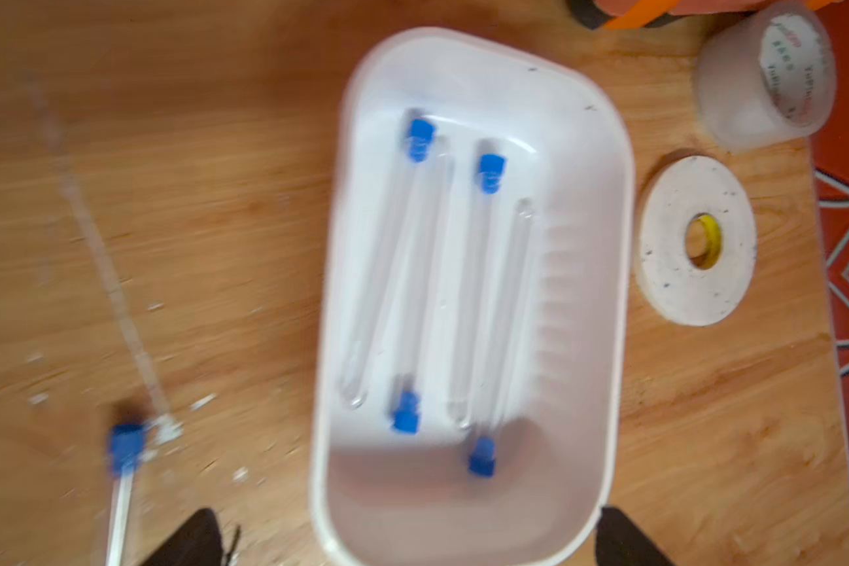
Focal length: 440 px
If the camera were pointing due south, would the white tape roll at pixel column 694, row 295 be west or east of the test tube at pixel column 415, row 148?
west

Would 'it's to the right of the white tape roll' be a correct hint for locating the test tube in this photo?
no

